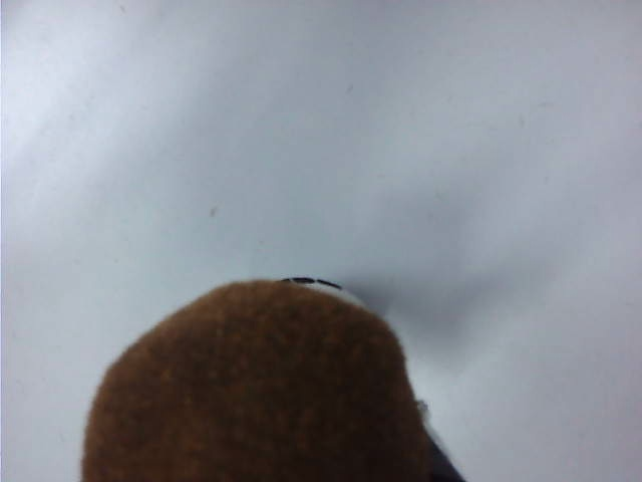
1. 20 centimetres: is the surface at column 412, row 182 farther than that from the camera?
no
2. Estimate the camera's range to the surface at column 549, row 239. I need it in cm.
15.3 centimetres
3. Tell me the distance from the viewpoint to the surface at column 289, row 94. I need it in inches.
6.0 inches
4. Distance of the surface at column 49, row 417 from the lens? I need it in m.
0.175 metres
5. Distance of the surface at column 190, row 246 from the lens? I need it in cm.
16.1 centimetres
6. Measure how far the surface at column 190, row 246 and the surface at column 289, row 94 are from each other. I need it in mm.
63 millimetres
